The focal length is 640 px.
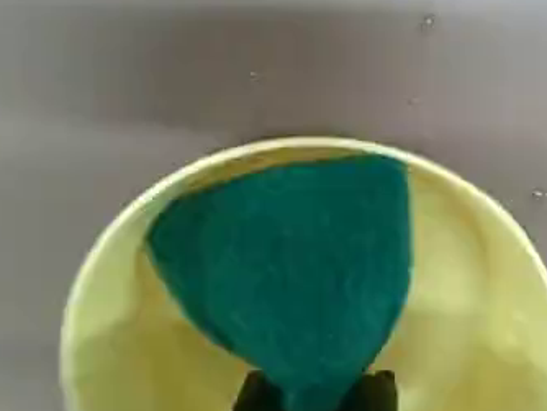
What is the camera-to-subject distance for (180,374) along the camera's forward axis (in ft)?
0.629

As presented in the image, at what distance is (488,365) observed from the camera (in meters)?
0.174

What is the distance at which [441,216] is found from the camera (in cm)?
17.6

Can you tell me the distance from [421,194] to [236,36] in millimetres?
66

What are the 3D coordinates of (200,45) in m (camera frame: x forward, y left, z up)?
(0.175, 0.019, 0.043)

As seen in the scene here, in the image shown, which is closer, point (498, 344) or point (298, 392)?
point (298, 392)

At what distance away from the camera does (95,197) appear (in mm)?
192

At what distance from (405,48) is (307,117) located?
0.033m

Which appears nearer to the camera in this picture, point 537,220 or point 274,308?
point 274,308

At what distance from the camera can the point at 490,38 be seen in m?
0.166

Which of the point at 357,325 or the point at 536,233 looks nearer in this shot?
the point at 357,325

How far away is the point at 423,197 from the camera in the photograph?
0.572 feet

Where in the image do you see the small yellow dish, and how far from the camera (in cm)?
(505, 347), 16.8 cm

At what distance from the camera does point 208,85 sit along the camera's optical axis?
0.585 ft

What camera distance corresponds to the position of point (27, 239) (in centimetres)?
19.8

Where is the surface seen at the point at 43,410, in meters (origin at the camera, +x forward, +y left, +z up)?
(0.216, 0.074, -0.067)

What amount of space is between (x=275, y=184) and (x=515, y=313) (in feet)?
0.250

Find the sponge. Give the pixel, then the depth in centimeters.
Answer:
(290, 266), 13.2 centimeters

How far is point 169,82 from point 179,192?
44mm
